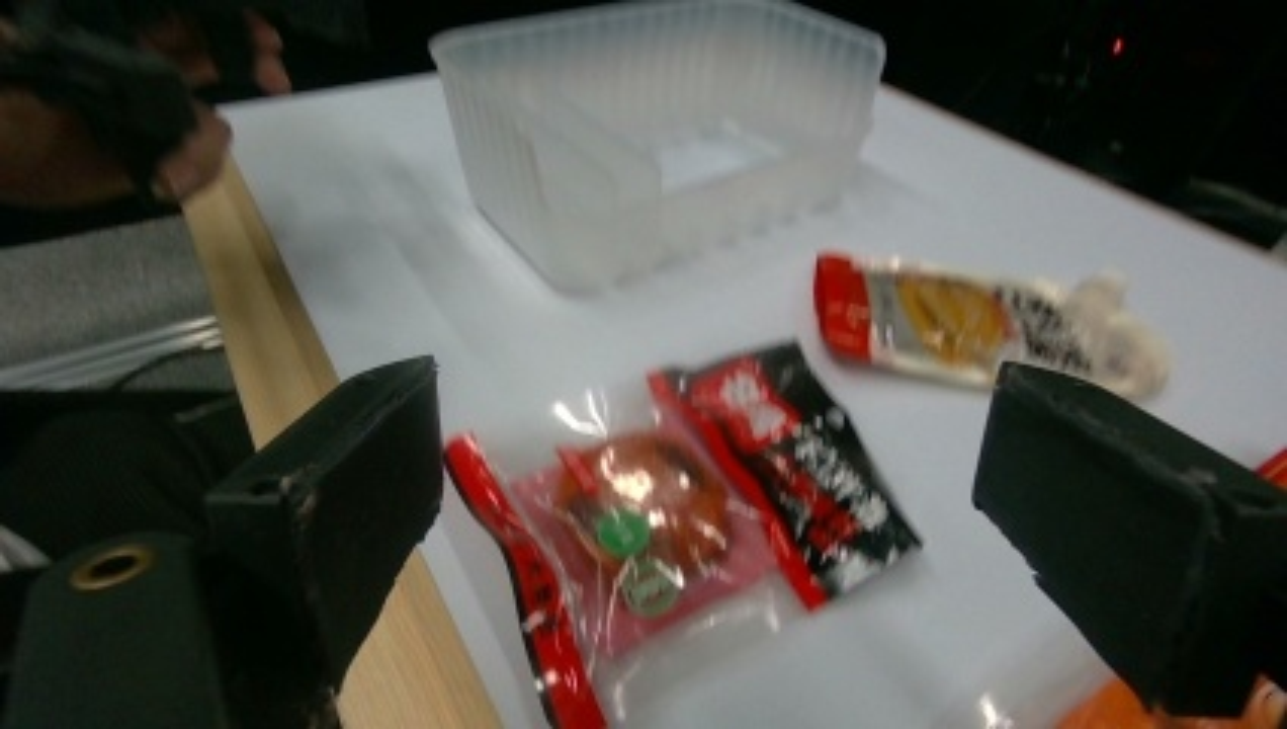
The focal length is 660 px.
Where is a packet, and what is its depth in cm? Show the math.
Position in the image: (918, 320)
Endpoints: (818, 311), (1159, 341)
Size in the image = sqrt((1159 - 818)^2 + (341 - 311)^2) = 342 px
True size: about 16.6 cm
Depth = focal length * true size / size in the image = 660 * 16.6 / 342 = 32.0 cm
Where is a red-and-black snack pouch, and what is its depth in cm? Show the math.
Position in the image: (778, 432)
Endpoints: (721, 363), (873, 575)
Size in the image = sqrt((873 - 721)^2 + (575 - 363)^2) = 261 px
True size: about 10.4 cm
Depth = focal length * true size / size in the image = 660 * 10.4 / 261 = 26.3 cm
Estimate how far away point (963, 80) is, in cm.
146.9
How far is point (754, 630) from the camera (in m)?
0.218
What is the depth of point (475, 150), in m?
0.353
